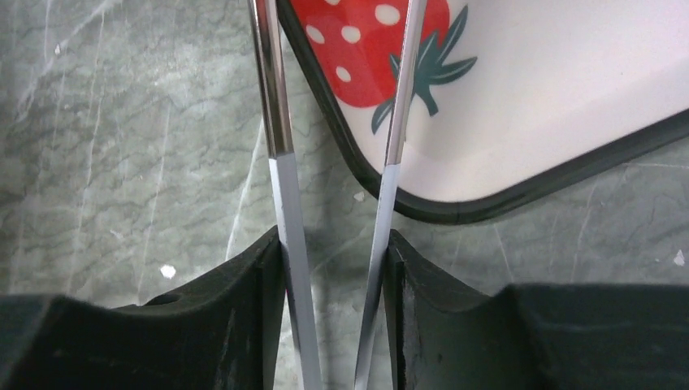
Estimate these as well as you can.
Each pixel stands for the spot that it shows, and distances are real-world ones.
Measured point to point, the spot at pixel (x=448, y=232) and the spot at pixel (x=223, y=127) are 11 cm apart.
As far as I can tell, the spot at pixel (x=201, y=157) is 16 cm from the camera.
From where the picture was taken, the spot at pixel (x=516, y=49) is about 13 cm away.
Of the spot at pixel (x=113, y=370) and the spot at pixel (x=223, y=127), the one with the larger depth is the spot at pixel (x=223, y=127).
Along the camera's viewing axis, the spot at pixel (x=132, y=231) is 16 cm out.
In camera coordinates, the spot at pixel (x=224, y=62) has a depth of 15 cm.
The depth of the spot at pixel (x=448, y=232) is 15 cm.
